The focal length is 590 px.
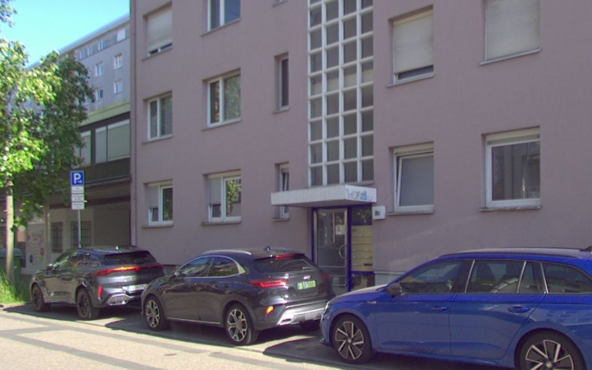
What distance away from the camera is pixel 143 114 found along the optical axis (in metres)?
20.4

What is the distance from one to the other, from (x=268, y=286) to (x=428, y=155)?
5.21 m

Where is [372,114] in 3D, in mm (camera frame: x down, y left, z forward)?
(-1542, -1755, 13419)

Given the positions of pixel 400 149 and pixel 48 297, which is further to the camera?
pixel 48 297

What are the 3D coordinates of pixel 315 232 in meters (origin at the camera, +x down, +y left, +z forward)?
(1.15, -0.51, 14.49)

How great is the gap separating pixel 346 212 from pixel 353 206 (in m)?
0.24

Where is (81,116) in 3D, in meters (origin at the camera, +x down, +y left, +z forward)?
(-2.23, 7.27, 20.86)

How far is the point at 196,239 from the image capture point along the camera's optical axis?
17710 mm

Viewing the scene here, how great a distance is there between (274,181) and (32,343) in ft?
23.7

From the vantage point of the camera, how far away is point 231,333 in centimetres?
937

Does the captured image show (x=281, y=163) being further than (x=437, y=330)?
Yes

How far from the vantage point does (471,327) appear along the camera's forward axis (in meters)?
6.34

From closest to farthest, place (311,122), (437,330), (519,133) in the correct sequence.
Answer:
(437,330), (519,133), (311,122)

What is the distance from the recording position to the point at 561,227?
9961 mm

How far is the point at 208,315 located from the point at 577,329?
20.2 ft

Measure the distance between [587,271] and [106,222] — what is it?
2678 centimetres

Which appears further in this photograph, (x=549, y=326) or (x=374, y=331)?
(x=374, y=331)

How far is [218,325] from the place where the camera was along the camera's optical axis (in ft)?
32.0

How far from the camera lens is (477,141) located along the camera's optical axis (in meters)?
11.3

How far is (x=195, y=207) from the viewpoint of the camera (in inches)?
702

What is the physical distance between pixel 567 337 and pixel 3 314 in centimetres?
1450

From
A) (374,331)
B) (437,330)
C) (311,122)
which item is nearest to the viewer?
(437,330)

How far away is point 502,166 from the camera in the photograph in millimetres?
12800
